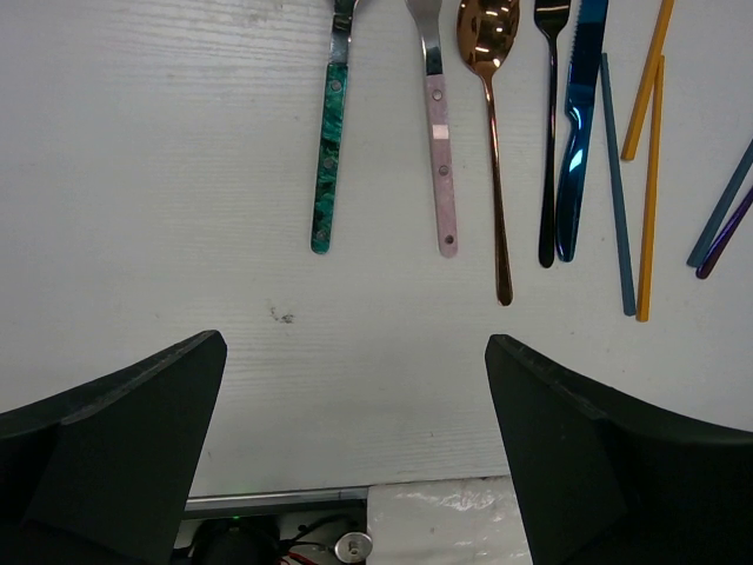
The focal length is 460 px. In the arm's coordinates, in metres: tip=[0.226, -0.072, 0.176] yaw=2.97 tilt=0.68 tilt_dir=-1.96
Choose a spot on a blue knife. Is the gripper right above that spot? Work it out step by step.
Blue knife: at (592, 18)
Spot straight below the gripper: (322, 262)
Gap right in the picture ≈ 0.174 m
Gap up in the picture ≈ 0.156 m
Picture right, in the arm's axes = (cos(yaw), sin(yaw)) = (cos(2.97), sin(2.97)) = (-0.985, 0.171)
Picture up, in the arm's axes = (-sin(yaw), cos(yaw)) = (-0.171, -0.985)
Move = gap right · picture right + gap up · picture up = 0.174 · (-0.985, 0.171) + 0.156 · (-0.171, -0.985) = (-0.198, -0.124) m
Target = tip + move = (0.226, -0.072) + (-0.198, -0.124) = (0.028, -0.196) m
Distance to move = √((-0.198)² + (-0.124)²) = 0.234 m
Lined up (within 0.02 m)? 0.234 ≥ 0.02, so no
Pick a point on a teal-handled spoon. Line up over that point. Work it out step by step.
Teal-handled spoon: at (333, 114)
Spot straight below the gripper: (322, 262)
Gap right in the picture ≈ 0.007 m
Gap up in the picture ≈ 0.092 m
Picture right, in the arm's axes = (cos(yaw), sin(yaw)) = (cos(2.97), sin(2.97)) = (-0.985, 0.171)
Picture up, in the arm's axes = (-sin(yaw), cos(yaw)) = (-0.171, -0.985)
Move = gap right · picture right + gap up · picture up = 0.007 · (-0.985, 0.171) + 0.092 · (-0.171, -0.985) = (-0.023, -0.089) m
Target = tip + move = (0.226, -0.072) + (-0.023, -0.089) = (0.203, -0.161) m
Distance to move = √((-0.023)² + (-0.089)²) = 0.092 m
Lined up already (within 0.02 m)? 0.092 ≥ 0.02, so no
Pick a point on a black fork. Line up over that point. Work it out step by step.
Black fork: at (550, 17)
Spot straight below the gripper: (322, 262)
Gap right in the picture ≈ 0.146 m
Gap up in the picture ≈ 0.155 m
Picture right, in the arm's axes = (cos(yaw), sin(yaw)) = (cos(2.97), sin(2.97)) = (-0.985, 0.171)
Picture up, in the arm's axes = (-sin(yaw), cos(yaw)) = (-0.171, -0.985)
Move = gap right · picture right + gap up · picture up = 0.146 · (-0.985, 0.171) + 0.155 · (-0.171, -0.985) = (-0.170, -0.128) m
Target = tip + move = (0.226, -0.072) + (-0.170, -0.128) = (0.056, -0.200) m
Distance to move = √((-0.170)² + (-0.128)²) = 0.213 m
Lined up already (within 0.02 m)? 0.213 ≥ 0.02, so no
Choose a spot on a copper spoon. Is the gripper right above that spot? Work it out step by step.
Copper spoon: at (487, 22)
Spot straight below the gripper: (322, 262)
Gap right in the picture ≈ 0.096 m
Gap up in the picture ≈ 0.142 m
Picture right, in the arm's axes = (cos(yaw), sin(yaw)) = (cos(2.97), sin(2.97)) = (-0.985, 0.171)
Picture up, in the arm's axes = (-sin(yaw), cos(yaw)) = (-0.171, -0.985)
Move = gap right · picture right + gap up · picture up = 0.096 · (-0.985, 0.171) + 0.142 · (-0.171, -0.985) = (-0.119, -0.123) m
Target = tip + move = (0.226, -0.072) + (-0.119, -0.123) = (0.107, -0.195) m
Distance to move = √((-0.119)² + (-0.123)²) = 0.171 m
Lined up (within 0.02 m)? 0.171 ≥ 0.02, so no
